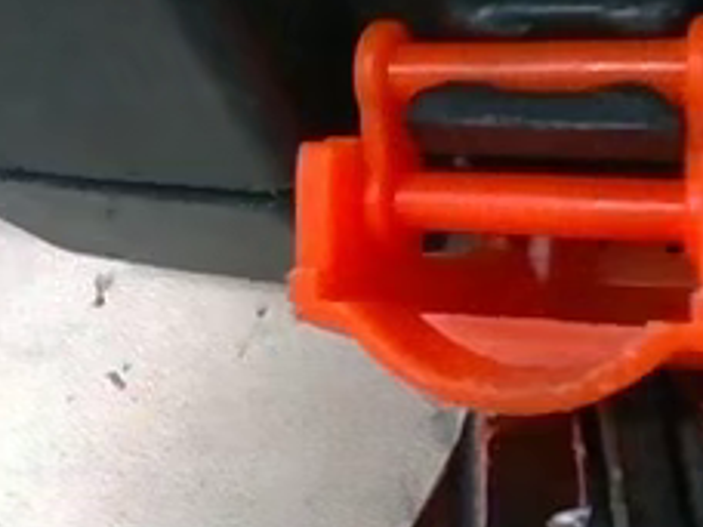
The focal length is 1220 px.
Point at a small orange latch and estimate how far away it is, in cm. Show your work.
Pixel: (516, 291)
Edges: (548, 41), (555, 408)
Size in the image = √((555 - 548)² + (408 - 41)²) = 367 px
Real size ≈ 2.1 cm
Distance from the camera = focal length × real size / size in the image = 1220 × 2.1 / 367 = 7.0 cm
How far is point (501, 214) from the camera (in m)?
0.068
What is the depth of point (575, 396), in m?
0.071
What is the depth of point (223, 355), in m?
0.126
